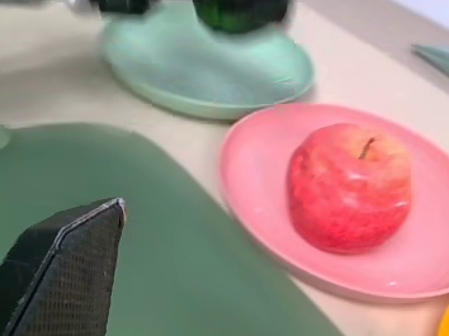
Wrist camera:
Q: 51 mm of clearance, enough for the apple? True or false?
A: False.
